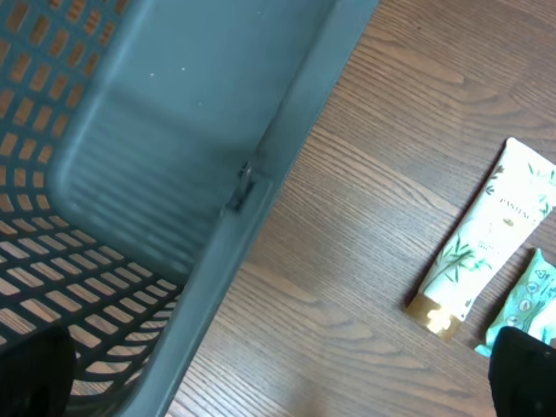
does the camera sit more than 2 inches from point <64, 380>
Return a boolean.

true

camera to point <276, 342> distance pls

17.1 inches

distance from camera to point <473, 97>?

16.5 inches

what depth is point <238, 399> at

17.2 inches

